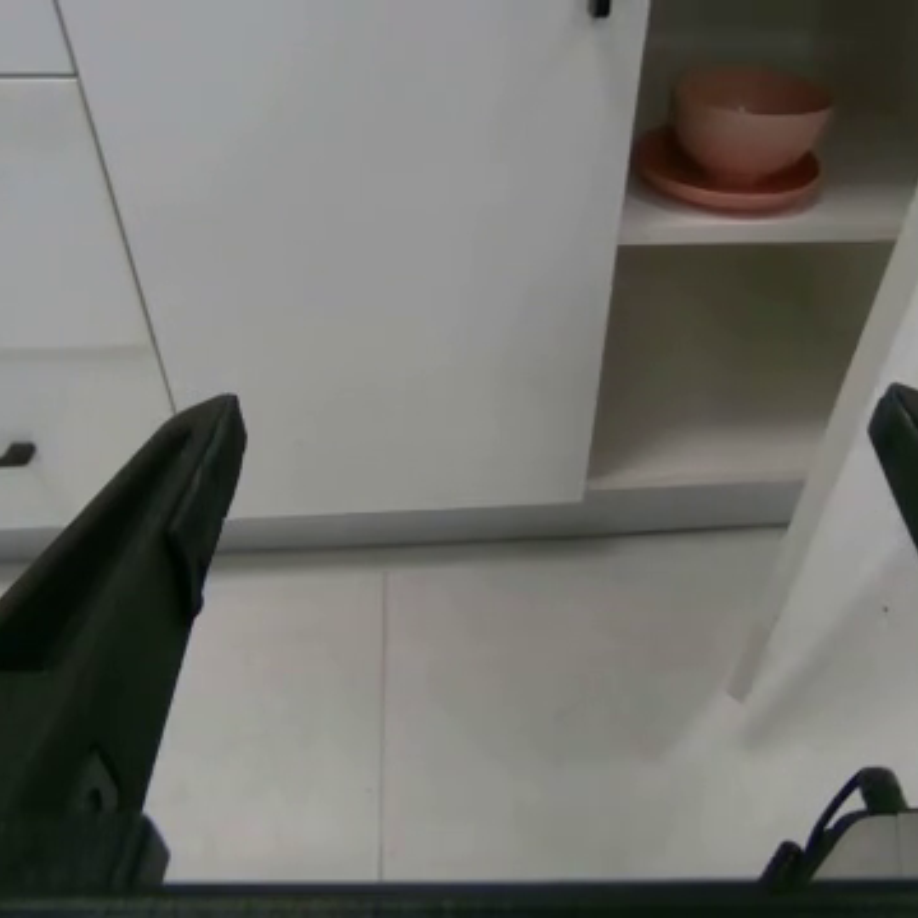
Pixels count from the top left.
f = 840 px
From this photo, how wide is the bowl at (743, 116) in mm? Answer: Roughly 128 mm.
Estimate how far from the lens the bowl at (743, 116) is. Answer in mm. Answer: About 700 mm from the camera.
